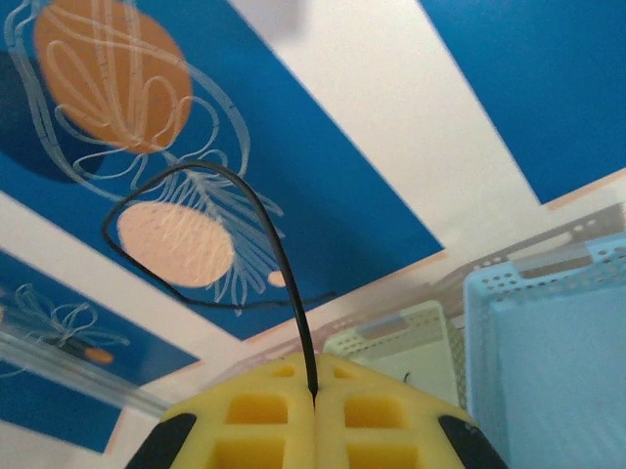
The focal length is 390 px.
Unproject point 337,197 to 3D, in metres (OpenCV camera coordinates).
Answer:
(0.033, -0.045, 0.471)

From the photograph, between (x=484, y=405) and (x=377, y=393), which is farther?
(x=484, y=405)

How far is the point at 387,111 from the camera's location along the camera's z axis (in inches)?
15.40

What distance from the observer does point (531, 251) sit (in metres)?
0.51

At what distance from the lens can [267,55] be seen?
363 mm

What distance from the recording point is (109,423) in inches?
33.70

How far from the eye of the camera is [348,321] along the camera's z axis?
64.9 cm

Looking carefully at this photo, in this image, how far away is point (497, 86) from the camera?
364 millimetres

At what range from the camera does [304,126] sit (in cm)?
41.0

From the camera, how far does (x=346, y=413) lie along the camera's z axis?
7.2cm

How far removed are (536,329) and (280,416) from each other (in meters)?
0.52

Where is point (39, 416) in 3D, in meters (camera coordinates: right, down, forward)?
(-0.545, 0.366, 0.764)

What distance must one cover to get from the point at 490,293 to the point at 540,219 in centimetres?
11.9

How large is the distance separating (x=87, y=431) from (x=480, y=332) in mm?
825

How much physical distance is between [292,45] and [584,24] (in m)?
0.25

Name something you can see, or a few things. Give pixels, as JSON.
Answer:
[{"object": "single thin black wire", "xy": [257, 210]}]

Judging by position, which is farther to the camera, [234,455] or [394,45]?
[394,45]

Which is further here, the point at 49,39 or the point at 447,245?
the point at 447,245
